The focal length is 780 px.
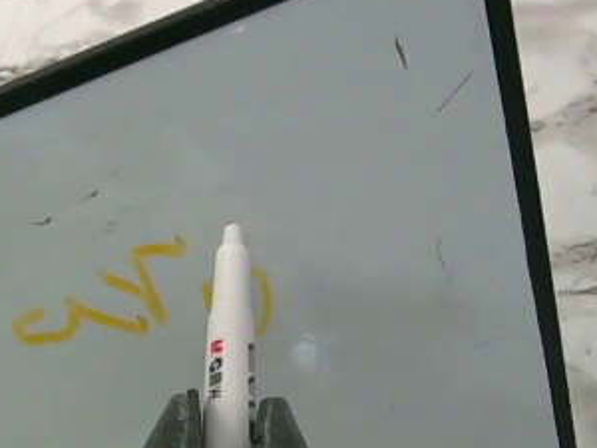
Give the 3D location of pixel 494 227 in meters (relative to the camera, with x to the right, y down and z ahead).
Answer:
(0.051, 0.001, 0.208)

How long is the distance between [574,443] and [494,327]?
0.208ft

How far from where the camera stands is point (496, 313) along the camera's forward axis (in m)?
0.222

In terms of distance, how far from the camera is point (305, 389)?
0.733 ft

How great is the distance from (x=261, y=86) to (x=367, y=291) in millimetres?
64

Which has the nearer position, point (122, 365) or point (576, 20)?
point (122, 365)

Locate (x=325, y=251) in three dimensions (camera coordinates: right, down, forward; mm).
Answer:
(7, 7, 202)

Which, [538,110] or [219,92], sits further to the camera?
[538,110]

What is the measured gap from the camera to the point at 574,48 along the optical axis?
16.78 inches

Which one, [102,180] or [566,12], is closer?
[102,180]

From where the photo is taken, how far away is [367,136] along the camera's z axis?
0.623 ft

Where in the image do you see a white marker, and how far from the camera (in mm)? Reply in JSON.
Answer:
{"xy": [225, 349], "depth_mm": 153}

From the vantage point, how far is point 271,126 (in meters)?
0.185

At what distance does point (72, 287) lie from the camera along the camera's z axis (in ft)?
0.636

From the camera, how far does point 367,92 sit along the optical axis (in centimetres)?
18.5

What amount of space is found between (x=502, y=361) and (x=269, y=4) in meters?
0.124

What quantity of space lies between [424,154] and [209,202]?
5.4cm

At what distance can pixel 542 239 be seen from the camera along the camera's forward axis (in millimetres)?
213
